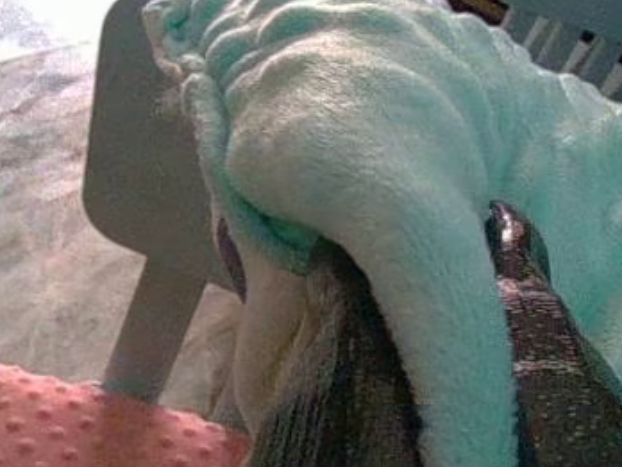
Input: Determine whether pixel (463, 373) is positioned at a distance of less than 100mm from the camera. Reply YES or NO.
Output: YES.
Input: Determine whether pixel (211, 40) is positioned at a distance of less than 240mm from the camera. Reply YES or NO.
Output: YES.
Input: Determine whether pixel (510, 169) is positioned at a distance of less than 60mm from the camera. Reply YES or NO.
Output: NO.
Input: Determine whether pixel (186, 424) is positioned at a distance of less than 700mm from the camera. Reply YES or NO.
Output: YES.
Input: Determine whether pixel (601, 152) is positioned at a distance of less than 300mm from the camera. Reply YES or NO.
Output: YES.
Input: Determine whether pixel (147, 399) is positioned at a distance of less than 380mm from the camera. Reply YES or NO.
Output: NO.
